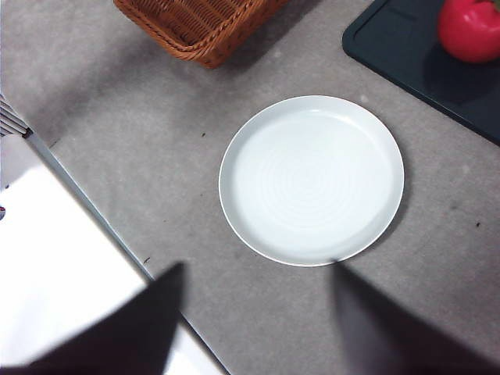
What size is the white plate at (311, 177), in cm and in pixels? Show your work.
True span ≈ 18.5 cm
Edges: (219, 181), (403, 181)
Span in pixels = 403 − 219 = 184 px
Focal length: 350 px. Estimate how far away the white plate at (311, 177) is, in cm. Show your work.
Depth = focal length × true span / span in pixels = 350 × 18.5 / 184 = 35.2 cm
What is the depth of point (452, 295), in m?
0.31
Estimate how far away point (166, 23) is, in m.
0.49
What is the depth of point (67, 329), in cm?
37.9
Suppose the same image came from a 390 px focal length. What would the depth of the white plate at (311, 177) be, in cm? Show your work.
Depth = focal length × true span / span in pixels = 390 × 18.5 / 184 = 39.2 cm
